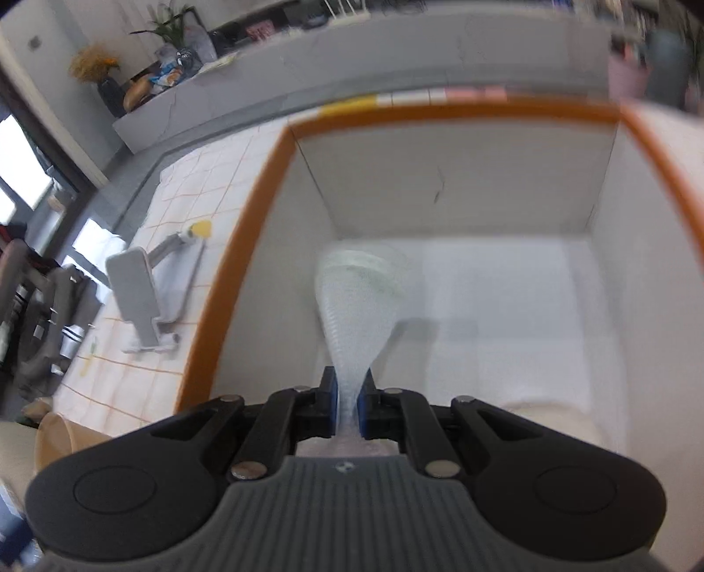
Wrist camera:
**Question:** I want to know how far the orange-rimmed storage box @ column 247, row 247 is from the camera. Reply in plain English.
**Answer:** I'd estimate 14.7 cm.

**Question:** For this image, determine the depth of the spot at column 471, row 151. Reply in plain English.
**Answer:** Depth: 17.3 cm.

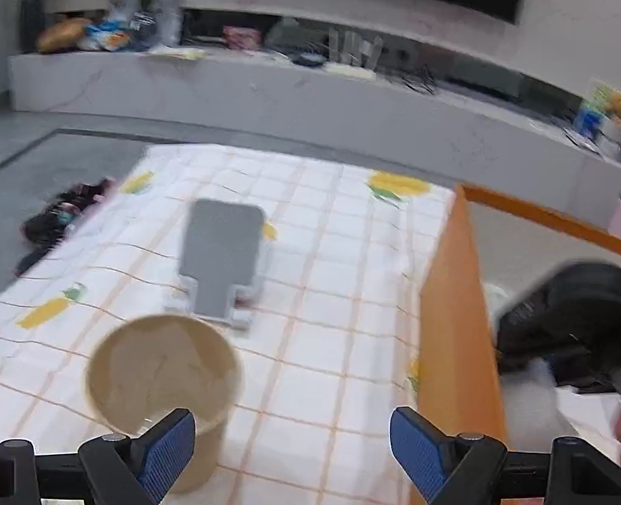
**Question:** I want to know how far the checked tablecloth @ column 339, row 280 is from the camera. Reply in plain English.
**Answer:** I'd estimate 39.6 cm.

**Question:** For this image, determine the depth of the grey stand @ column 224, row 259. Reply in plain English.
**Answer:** Depth: 33.3 cm.

